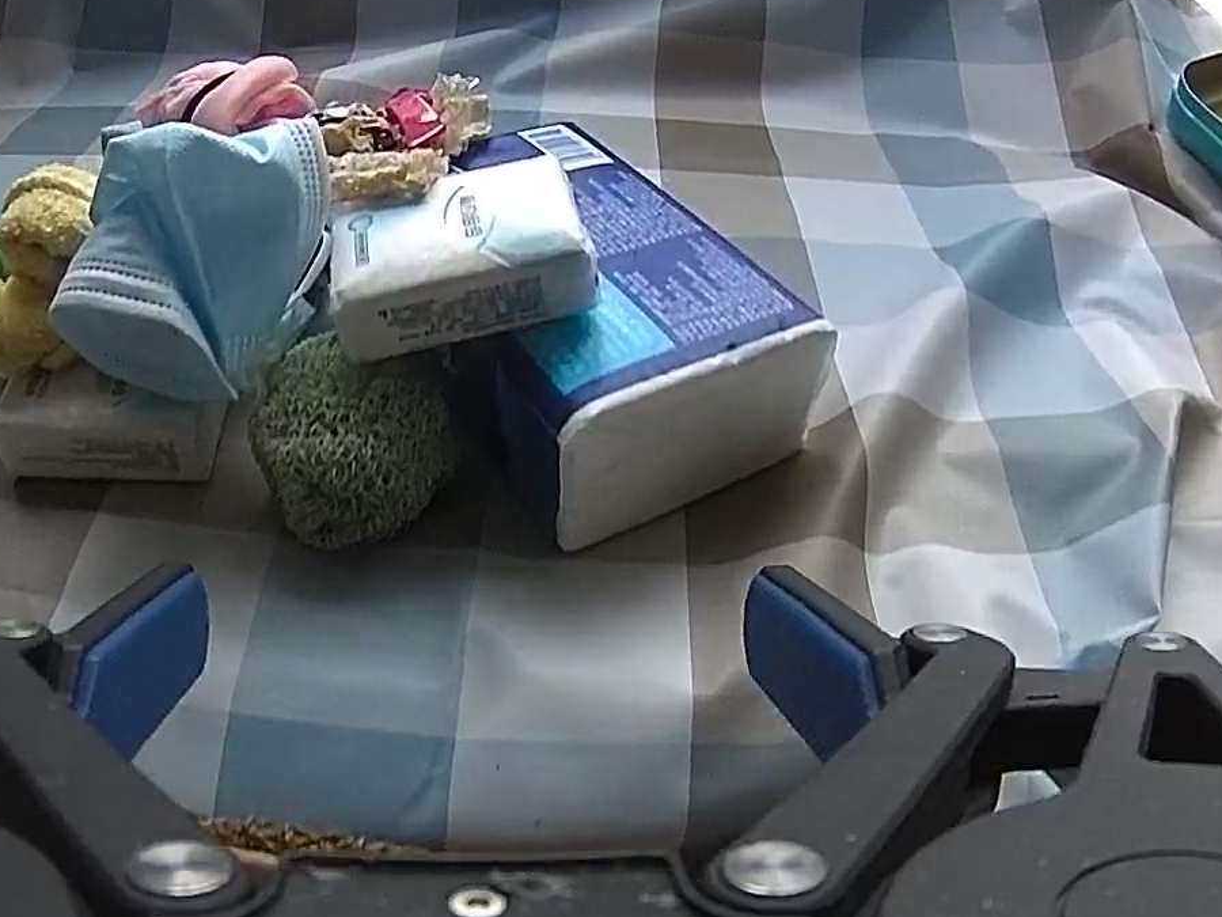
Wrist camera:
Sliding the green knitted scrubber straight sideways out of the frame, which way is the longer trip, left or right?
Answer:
right
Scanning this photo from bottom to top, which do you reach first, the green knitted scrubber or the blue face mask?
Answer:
the green knitted scrubber
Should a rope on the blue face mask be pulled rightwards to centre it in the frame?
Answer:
yes
